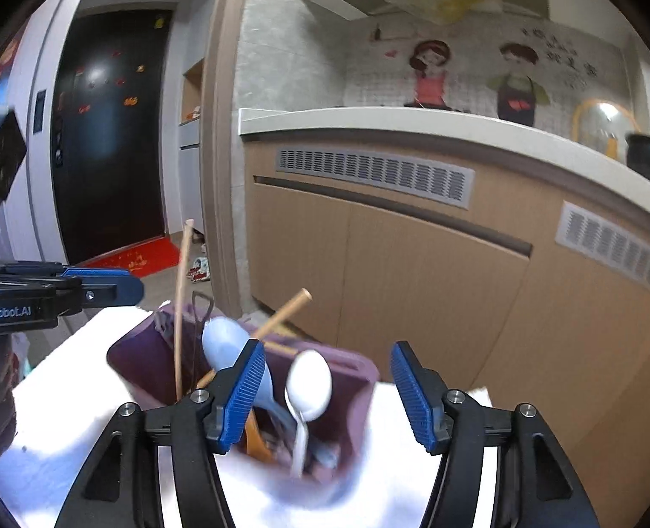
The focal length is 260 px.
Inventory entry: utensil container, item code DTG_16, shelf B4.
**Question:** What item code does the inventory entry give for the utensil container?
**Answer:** The item code is DTG_16.

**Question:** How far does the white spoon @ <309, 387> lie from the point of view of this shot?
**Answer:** 142 mm.

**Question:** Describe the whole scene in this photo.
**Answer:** A purple container of spoons and wooden sticks stands on a bright white surface in front of black gripper jaws with blue pads. Behind it is a curved light-brown counter with vents and a white top, with cartoon figures on the wall above. To the left, a dark door with small red decorations stands beyond a red mat.

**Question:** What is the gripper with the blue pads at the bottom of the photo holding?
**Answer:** Nothing; its jaws are open

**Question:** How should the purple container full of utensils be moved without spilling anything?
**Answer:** Grip it firmly by its sides and keep it upright so the utensils don't tip out.

